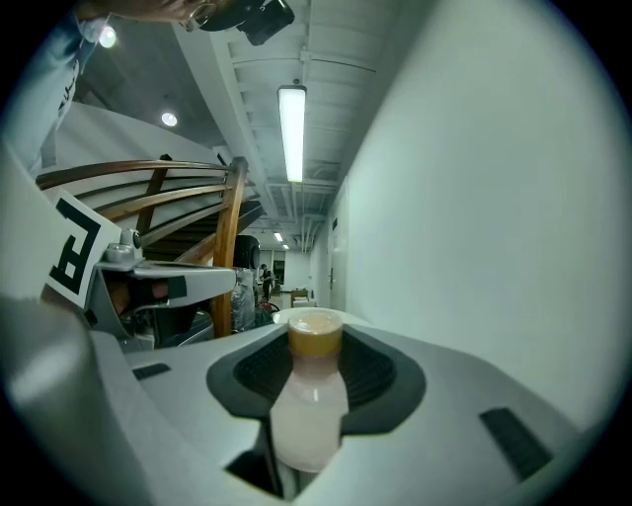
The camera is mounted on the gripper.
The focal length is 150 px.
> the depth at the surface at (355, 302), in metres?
approx. 1.004 m
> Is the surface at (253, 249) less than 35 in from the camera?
no
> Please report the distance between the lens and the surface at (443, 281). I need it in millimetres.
approx. 326 mm
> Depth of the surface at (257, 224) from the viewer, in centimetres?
approx. 296.4 cm
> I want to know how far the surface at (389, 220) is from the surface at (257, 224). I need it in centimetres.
approx. 284.6 cm
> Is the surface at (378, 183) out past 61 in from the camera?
no
